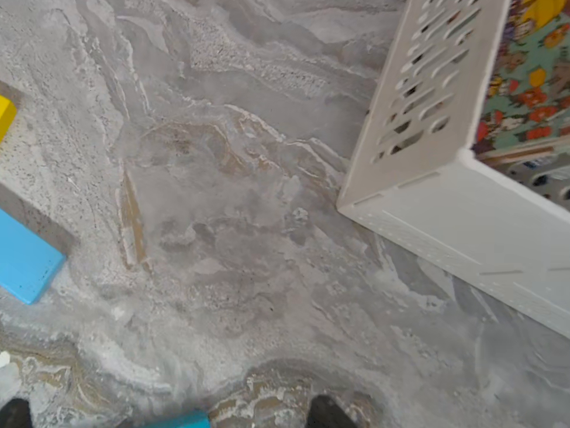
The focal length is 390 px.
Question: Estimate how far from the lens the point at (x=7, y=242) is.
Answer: 16.6 centimeters

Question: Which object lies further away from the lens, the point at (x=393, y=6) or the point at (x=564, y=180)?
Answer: the point at (x=393, y=6)

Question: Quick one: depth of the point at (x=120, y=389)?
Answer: 19.0 centimeters

